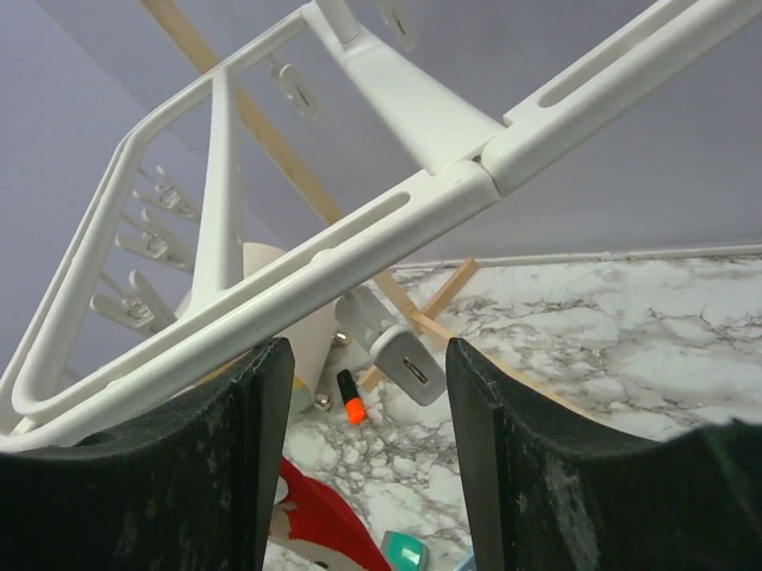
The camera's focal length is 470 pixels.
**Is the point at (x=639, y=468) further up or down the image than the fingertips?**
Down.

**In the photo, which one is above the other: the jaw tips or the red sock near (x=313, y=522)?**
The jaw tips.

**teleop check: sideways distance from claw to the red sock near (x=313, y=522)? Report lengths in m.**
0.026 meters to the left.

